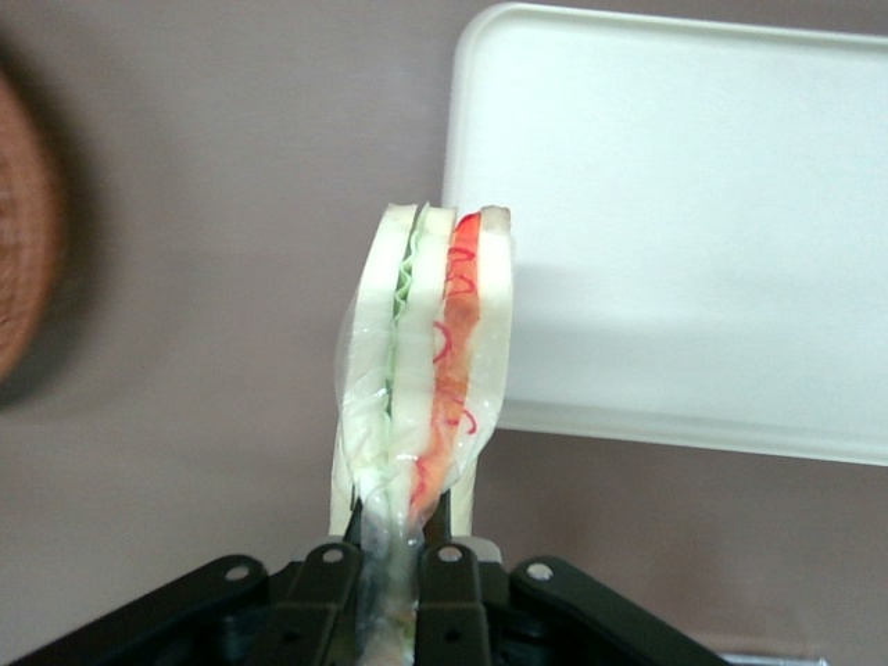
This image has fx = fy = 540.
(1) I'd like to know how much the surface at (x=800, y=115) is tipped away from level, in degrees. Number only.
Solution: 1
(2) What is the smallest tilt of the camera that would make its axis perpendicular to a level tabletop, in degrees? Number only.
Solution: 14
